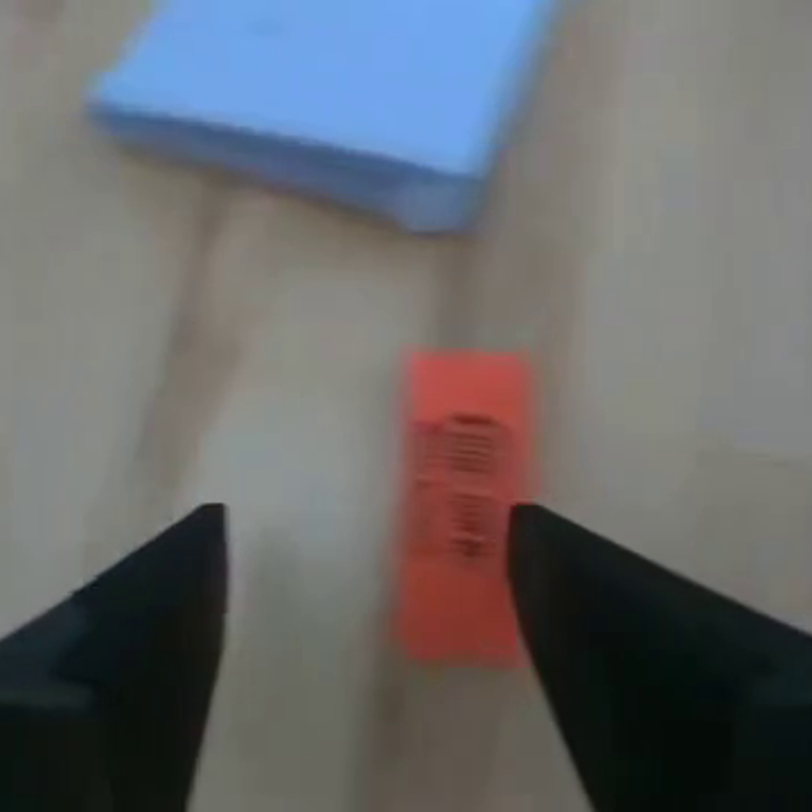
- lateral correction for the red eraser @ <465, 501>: right
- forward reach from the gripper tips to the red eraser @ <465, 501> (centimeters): 1.1
